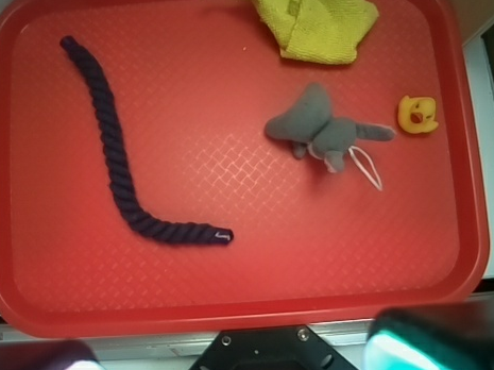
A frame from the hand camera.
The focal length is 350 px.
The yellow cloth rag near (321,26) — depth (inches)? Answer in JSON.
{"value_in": 11.1}
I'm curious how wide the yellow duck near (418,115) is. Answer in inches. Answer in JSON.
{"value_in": 1.2}
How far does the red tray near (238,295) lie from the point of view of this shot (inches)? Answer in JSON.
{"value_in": 11.3}
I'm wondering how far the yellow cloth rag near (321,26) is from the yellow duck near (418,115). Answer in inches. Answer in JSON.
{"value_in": 4.3}
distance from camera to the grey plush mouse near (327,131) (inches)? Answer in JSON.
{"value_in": 10.2}
